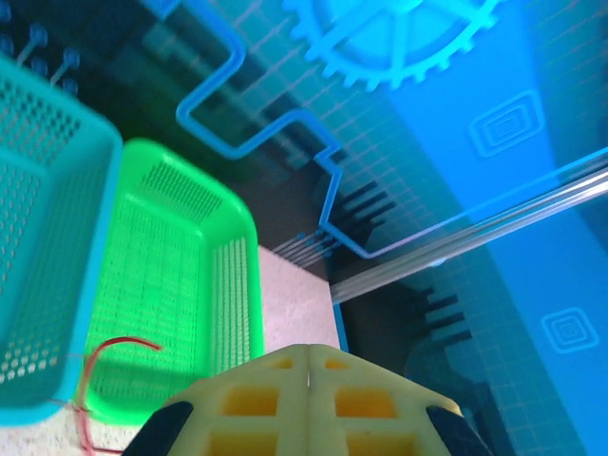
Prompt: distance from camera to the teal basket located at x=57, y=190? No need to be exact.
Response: Looks like 19 inches.

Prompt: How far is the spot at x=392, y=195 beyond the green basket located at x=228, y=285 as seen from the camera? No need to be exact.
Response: About 5 inches.

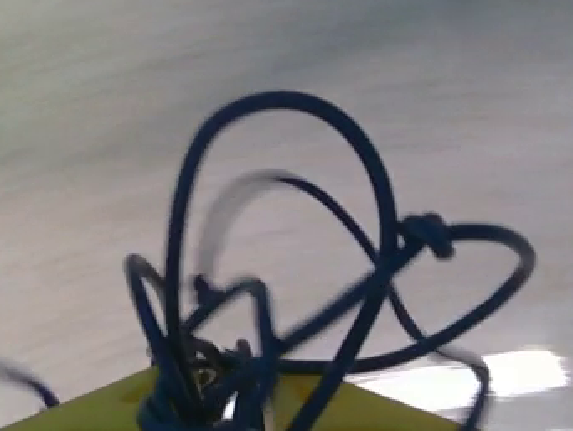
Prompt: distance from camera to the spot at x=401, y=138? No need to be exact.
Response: Looks like 6 inches.

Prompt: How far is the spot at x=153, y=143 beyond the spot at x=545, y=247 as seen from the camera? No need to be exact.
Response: About 1 inch.

